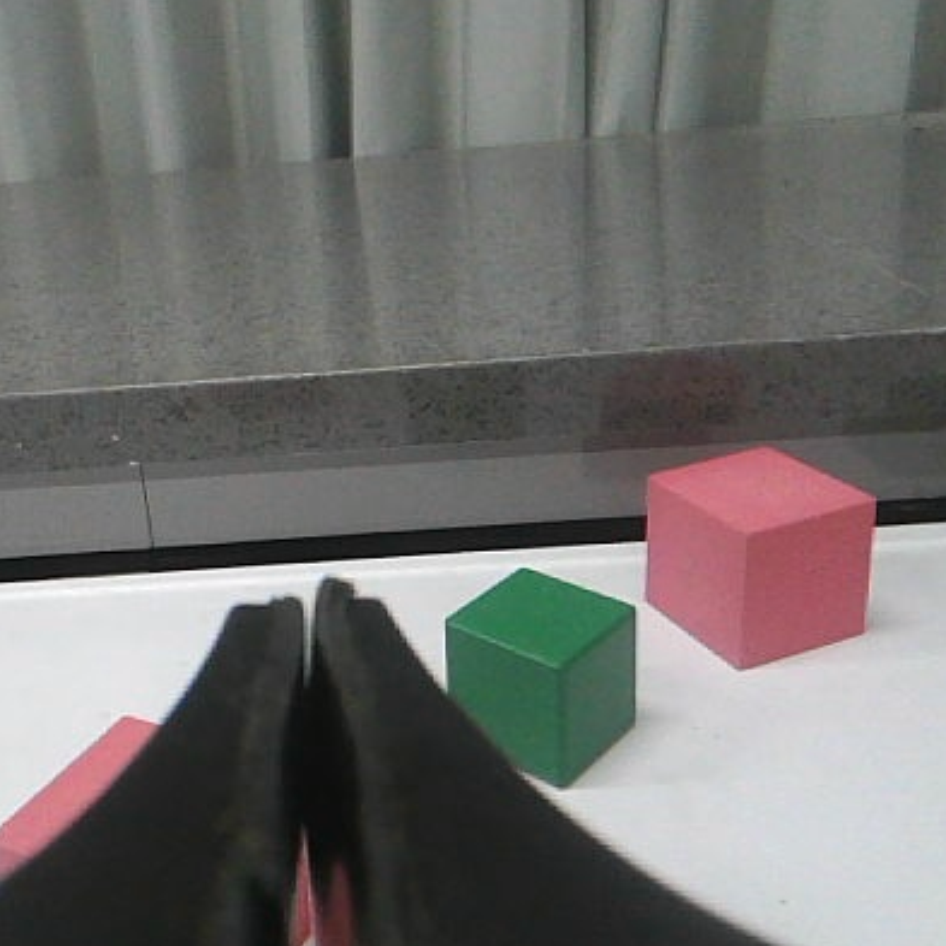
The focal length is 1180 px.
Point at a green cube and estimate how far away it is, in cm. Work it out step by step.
Location: (542, 670)
Edges: (488, 590), (620, 738)
Size in pixels = √((620 - 488)² + (738 - 590)²) = 198 px
Actual size ≈ 6.9 cm
Depth = focal length · actual size / size in pixels = 1180 · 6.9 / 198 = 41.1 cm
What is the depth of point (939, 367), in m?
0.523
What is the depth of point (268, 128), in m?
1.160
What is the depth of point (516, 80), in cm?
111.3
